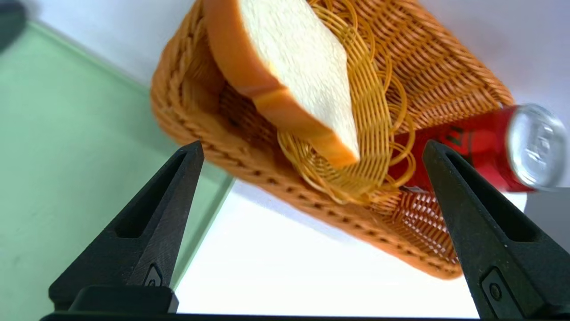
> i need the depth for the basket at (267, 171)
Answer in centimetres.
Looks like 18.4 cm.
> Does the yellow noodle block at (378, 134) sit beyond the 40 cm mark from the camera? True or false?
False
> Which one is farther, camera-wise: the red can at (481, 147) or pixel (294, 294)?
The farther one is pixel (294, 294).
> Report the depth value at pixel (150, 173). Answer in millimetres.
That's 237 mm.
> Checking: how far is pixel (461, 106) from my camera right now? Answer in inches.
I'd say 11.8 in.
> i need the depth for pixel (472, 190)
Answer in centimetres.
Somewhere near 8.8 cm.
